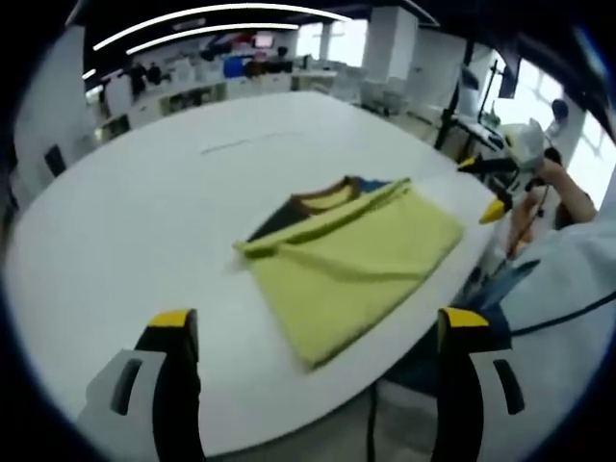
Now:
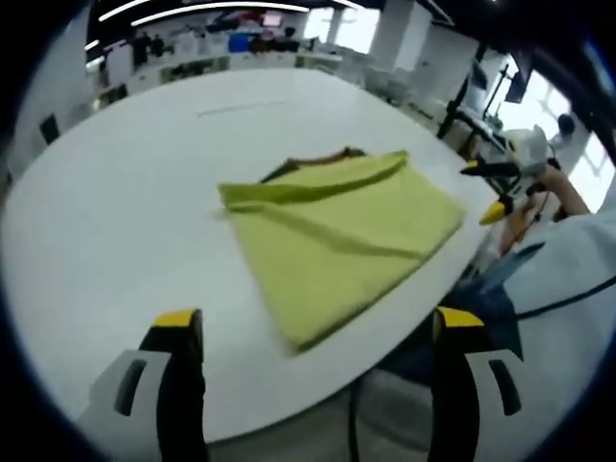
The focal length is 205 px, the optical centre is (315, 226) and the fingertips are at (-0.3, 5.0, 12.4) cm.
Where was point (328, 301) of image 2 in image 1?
[335, 326]
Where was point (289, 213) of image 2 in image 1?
[296, 251]
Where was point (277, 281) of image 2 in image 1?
[290, 312]
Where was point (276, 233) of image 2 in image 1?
[286, 271]
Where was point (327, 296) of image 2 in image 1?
[334, 322]
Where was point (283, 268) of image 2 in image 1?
[294, 301]
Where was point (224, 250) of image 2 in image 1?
[241, 292]
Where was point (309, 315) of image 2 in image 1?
[319, 338]
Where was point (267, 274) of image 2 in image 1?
[280, 308]
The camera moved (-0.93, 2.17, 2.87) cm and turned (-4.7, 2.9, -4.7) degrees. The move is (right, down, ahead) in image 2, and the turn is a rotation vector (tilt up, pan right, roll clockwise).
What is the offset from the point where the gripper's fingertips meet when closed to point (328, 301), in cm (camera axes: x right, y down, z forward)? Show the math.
Match in image 1: (335, 326)
Lens distortion: small
Corrected for the turn = (335, 326) rotated by (4.7, -2.9, 4.7) degrees = (317, 307)
Shift in x = 317 - 328 = -11 px
Pixels from centre = 317 - 315 = 2 px
Depth = (focal length * move right - pixels from centre * move ahead) / shift = (205 * (-0.93) - 2 * 2.87) / (-11) = (-190.65 - 5.74) / (-11) = -196.39 / (-11) = 17.9 cm
Right of the camera ≈ 1.2 cm
Down from the camera ≈ 7.0 cm
Offset = (right, down, depth) - fingertips = (1.2, 7.0, 17.9) - (-0.3, 5.0, 12.4) = (1.5, 2.0, 5.5) cm
Between the fingers? no
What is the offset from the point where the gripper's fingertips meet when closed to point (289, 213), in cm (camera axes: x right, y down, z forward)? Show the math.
Match in image 1: (296, 251)
Lens distortion: too large to triangulate
Estimated depth ≈ 23.6 cm
Right of the camera = (x - centre x) * depth / focal length = (289 - 315) * 23.6 / 205 = -3.0 cm
Down from the camera = (y - centre y) * depth / focal length = (213 - 226) * 23.6 / 205 = -1.5 cm
Offset = (right, down, depth) - fingertips = (-3.0, -1.5, 23.6) - (-0.3, 5.0, 12.4) = (-2.7, -6.5, 11.2) cm
Between the fingers? no
